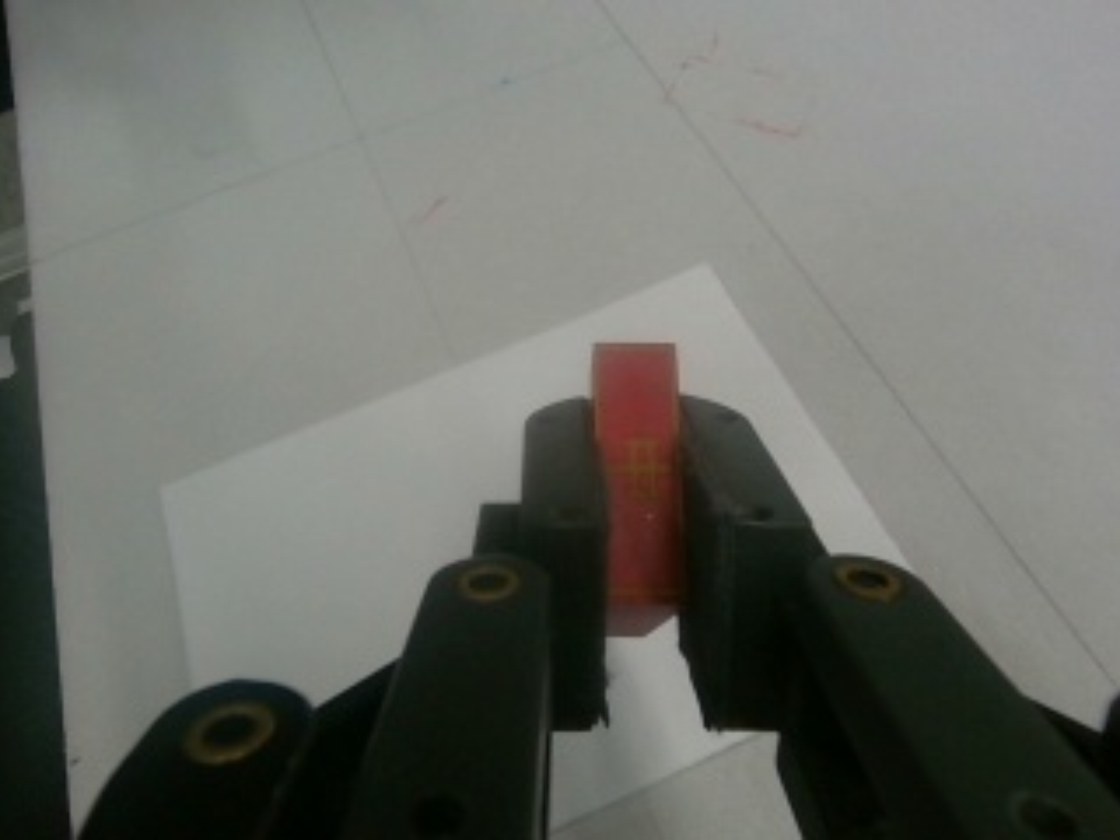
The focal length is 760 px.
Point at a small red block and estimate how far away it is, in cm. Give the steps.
Location: (638, 456)
Endpoints: (637, 344), (637, 635)
Span in pixels = 635 - 344 = 291 px
Real span ≈ 3.9 cm
Depth = focal length · real span / span in pixels = 760 · 3.9 / 291 = 10.2 cm
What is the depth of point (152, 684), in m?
0.165
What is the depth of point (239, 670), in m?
0.164
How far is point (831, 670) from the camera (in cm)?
6.3
